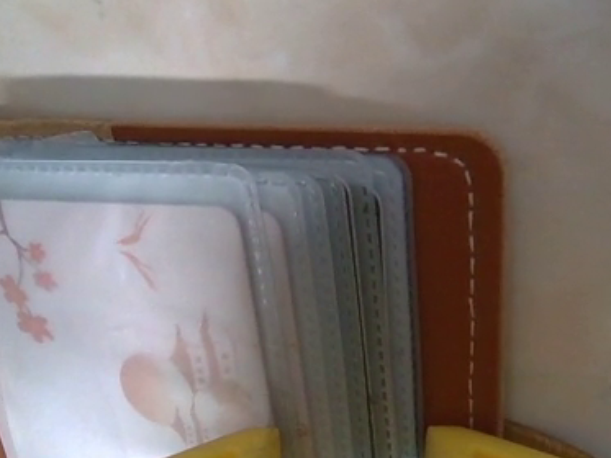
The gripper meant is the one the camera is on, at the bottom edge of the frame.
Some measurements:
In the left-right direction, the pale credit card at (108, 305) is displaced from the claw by 3.8 cm left.
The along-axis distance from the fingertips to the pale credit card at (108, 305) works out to 1.3 cm.
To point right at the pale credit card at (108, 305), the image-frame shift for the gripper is up.
